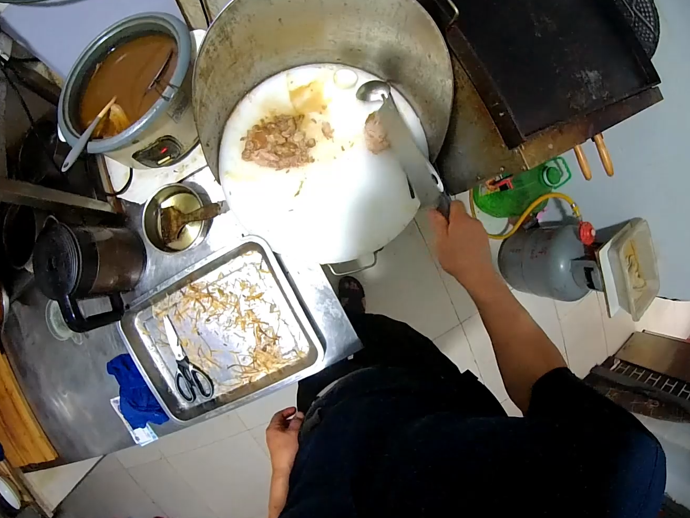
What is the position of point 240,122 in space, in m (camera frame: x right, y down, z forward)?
(-0.212, -0.275, 0.590)

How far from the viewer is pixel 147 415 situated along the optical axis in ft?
1.988

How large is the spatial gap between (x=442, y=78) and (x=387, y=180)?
231 millimetres

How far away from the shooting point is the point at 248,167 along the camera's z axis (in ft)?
1.958

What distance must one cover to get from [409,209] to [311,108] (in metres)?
0.285

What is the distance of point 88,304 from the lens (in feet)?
2.030

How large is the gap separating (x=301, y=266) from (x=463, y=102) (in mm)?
429

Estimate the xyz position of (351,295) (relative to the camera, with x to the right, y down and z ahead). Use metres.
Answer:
(0.029, 0.167, 1.481)

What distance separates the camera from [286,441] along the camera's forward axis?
513mm

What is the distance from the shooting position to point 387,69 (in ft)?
1.897

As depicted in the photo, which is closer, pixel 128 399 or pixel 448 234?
pixel 448 234

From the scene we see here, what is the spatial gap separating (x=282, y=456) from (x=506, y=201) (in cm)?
134.5

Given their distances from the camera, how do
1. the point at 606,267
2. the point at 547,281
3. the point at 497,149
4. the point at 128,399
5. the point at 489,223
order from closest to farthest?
the point at 497,149
the point at 128,399
the point at 606,267
the point at 547,281
the point at 489,223

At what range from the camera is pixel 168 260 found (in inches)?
24.30

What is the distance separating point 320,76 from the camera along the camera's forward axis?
607 millimetres

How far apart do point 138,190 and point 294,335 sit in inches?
18.47

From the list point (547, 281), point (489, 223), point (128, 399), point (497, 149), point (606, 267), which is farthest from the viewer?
point (489, 223)

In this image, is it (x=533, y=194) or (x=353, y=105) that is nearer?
(x=353, y=105)

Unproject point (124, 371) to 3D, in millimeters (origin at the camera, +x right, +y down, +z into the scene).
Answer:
(-500, 259, 576)

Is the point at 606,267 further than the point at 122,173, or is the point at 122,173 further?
the point at 606,267

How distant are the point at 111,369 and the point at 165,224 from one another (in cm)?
37.5

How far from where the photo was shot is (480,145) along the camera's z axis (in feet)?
1.575

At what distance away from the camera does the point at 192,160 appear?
2.004ft
